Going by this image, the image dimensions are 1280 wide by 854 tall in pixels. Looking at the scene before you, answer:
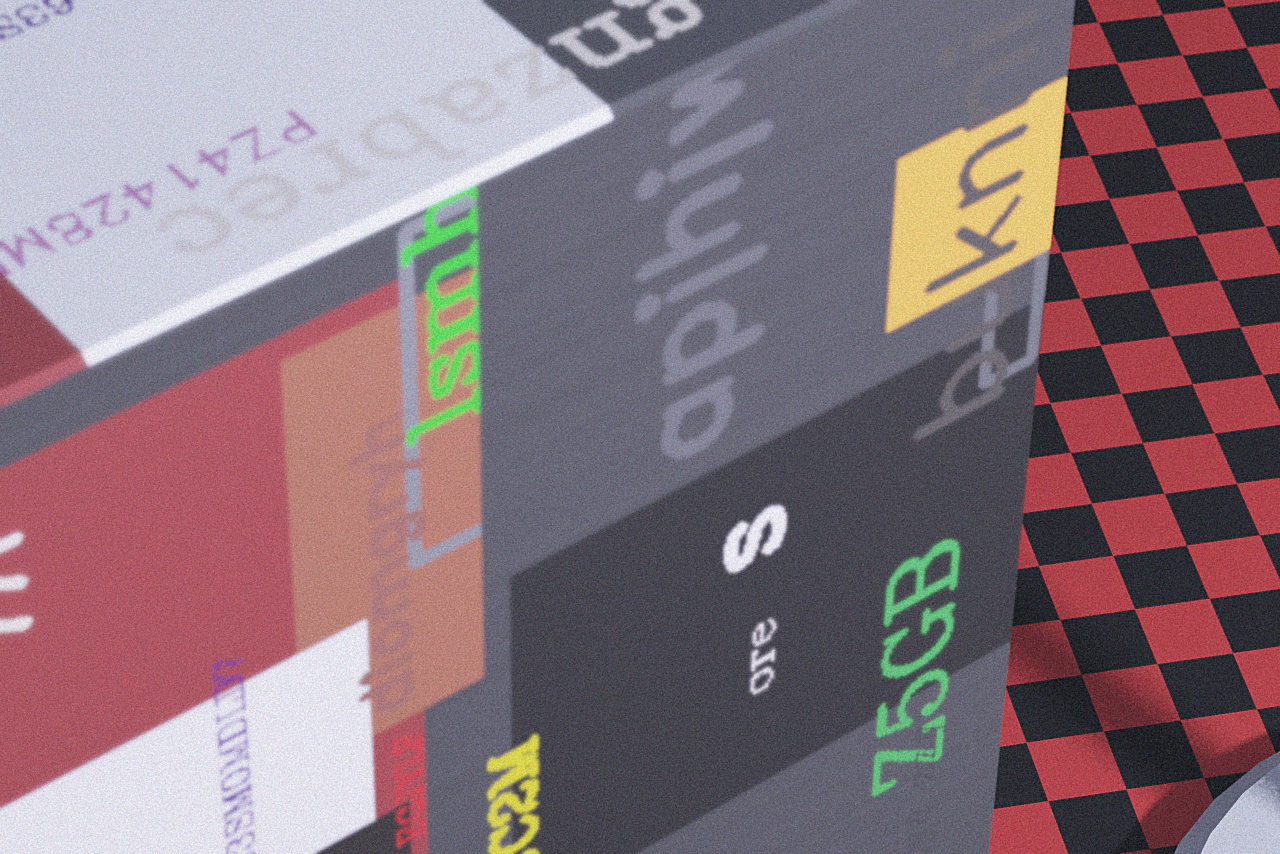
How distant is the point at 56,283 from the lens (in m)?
0.33

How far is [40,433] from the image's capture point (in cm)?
32.3

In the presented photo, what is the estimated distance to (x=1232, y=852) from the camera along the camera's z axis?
713 millimetres

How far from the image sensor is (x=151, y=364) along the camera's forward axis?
0.33 m

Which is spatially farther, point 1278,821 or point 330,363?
point 1278,821

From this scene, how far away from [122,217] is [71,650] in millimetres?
34

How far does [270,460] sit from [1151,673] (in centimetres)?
44.4

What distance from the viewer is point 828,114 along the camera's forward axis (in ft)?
1.19

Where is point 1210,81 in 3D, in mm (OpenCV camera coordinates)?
(116, -70, 891)

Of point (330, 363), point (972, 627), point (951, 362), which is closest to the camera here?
point (330, 363)

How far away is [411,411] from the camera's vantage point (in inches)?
13.73

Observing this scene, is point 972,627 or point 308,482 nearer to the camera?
point 308,482

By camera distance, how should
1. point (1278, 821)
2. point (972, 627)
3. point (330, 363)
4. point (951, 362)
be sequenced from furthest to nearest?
point (1278, 821)
point (972, 627)
point (951, 362)
point (330, 363)

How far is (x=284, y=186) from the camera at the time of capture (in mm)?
336

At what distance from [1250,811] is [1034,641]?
66 millimetres

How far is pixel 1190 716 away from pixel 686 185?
16.58 inches

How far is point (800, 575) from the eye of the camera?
0.40m

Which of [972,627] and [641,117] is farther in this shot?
[972,627]

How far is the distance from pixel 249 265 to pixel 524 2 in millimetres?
38

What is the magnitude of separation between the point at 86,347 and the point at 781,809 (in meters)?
0.12

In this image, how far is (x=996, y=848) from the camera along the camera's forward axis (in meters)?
0.74

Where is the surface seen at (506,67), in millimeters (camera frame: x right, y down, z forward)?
(-11, -28, 348)

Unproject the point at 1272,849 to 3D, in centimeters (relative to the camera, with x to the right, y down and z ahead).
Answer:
(10.3, 6.9, 71.4)
